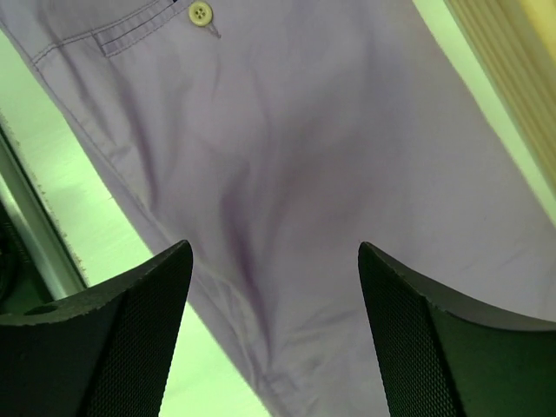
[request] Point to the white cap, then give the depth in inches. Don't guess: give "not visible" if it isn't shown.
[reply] not visible
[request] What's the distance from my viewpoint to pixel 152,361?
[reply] 4.1 in or so.
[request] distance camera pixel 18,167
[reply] The depth is 9.4 in.
